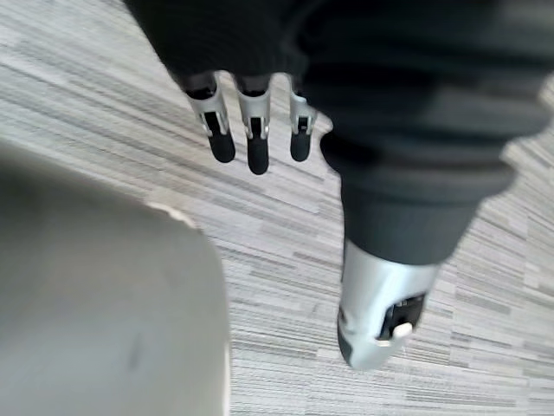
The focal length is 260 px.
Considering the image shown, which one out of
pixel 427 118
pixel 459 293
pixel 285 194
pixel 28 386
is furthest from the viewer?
pixel 459 293

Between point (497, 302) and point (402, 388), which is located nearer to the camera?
point (402, 388)

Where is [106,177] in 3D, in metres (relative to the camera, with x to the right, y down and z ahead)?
(-0.312, -0.065, 0.455)

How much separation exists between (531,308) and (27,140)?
1.501 meters

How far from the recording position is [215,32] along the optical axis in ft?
0.239

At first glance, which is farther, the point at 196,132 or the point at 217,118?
the point at 196,132

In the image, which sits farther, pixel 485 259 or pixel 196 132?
pixel 485 259

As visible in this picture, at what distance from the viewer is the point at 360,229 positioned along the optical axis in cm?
7.0

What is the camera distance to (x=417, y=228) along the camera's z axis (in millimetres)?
62

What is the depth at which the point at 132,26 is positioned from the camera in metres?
0.500

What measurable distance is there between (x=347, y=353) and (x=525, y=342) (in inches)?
49.01

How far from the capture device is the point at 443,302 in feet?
2.571

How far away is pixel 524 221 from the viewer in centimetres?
98.7

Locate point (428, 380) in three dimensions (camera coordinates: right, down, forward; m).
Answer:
(0.410, 0.469, 0.737)

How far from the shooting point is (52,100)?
435 mm

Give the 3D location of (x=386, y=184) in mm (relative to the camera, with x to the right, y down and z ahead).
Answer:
(24, -7, 60)

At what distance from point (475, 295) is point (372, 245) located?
100.3 cm

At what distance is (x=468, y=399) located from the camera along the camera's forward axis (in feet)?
2.586

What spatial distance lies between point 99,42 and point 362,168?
0.622m

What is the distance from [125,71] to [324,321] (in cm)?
65.8

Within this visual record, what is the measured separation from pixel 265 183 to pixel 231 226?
124mm

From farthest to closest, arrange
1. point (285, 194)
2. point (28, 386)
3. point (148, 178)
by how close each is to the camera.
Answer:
point (285, 194) → point (148, 178) → point (28, 386)

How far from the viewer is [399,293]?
0.239 feet
